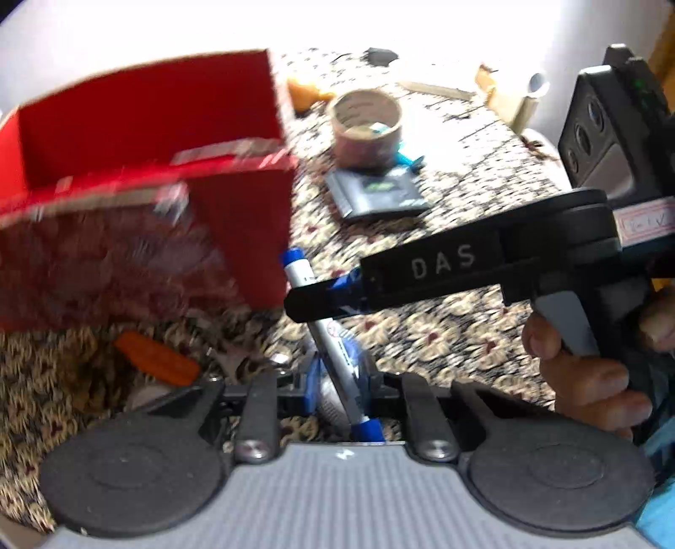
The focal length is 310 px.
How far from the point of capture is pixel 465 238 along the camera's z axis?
0.076m

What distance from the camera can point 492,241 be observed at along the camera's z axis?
7.2 cm

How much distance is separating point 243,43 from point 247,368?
2.164 feet

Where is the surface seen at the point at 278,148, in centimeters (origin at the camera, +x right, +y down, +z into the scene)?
(-3.1, -5.9, 12.9)

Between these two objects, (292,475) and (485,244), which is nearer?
(292,475)

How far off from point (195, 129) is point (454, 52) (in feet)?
2.332

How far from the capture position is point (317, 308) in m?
0.130

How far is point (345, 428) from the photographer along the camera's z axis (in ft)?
0.593

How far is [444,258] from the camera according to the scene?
0.080 metres

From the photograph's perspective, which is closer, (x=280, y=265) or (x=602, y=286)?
(x=602, y=286)

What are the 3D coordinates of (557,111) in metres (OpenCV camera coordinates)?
(0.773, -0.622, 0.836)

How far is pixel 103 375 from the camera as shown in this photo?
0.147m

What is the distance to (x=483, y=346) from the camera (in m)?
0.239

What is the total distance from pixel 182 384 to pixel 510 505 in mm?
189

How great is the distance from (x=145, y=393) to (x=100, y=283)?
0.242 ft

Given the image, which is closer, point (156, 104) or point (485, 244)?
point (485, 244)

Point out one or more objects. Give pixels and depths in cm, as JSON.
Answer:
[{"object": "tape roll", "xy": [365, 127], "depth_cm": 35.0}, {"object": "black scale", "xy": [376, 192], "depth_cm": 28.3}, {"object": "blue cap", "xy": [292, 256], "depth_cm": 16.6}, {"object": "open red box", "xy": [148, 127], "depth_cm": 23.7}, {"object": "orange fruit", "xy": [302, 91], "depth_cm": 35.3}]

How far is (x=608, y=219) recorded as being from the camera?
6.2cm
